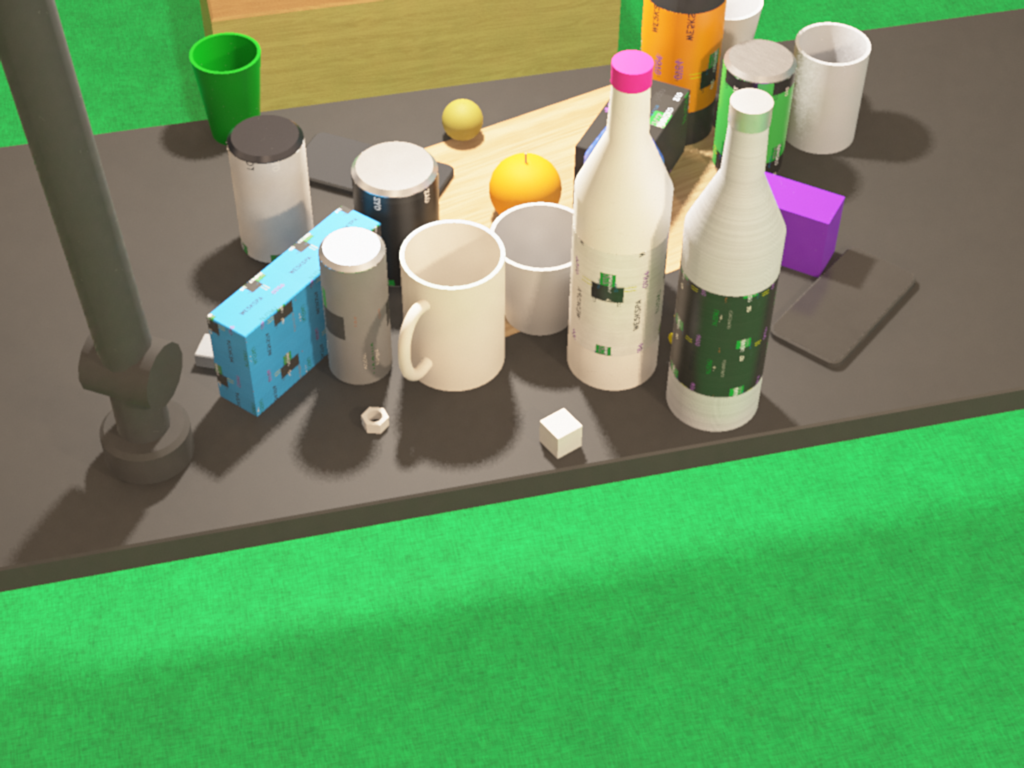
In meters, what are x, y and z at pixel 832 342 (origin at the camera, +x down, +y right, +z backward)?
(-0.035, 0.273, -1.416)

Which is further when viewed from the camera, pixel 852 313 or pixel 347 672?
pixel 347 672

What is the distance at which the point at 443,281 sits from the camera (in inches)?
55.22

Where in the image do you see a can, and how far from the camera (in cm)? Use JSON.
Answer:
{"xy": [396, 195], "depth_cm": 139.3}

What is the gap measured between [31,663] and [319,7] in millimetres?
1134

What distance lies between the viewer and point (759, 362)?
1.32 m

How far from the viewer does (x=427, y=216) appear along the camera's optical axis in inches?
56.10

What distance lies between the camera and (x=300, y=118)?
1.64 meters

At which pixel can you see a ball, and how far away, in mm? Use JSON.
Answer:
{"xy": [462, 119], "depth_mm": 1590}

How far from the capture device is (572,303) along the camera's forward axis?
1351mm

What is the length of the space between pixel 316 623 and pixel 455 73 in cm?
102.5

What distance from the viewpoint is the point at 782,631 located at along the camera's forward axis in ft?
7.71

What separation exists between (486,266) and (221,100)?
357mm

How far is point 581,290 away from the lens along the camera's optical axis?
4.347ft

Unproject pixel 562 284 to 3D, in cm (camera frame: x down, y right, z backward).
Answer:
(-8.3, 4.2, -138.0)

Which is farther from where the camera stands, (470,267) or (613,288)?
(470,267)

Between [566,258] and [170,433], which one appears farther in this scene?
[566,258]

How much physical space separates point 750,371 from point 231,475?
1.375ft

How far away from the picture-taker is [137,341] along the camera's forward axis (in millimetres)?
1220
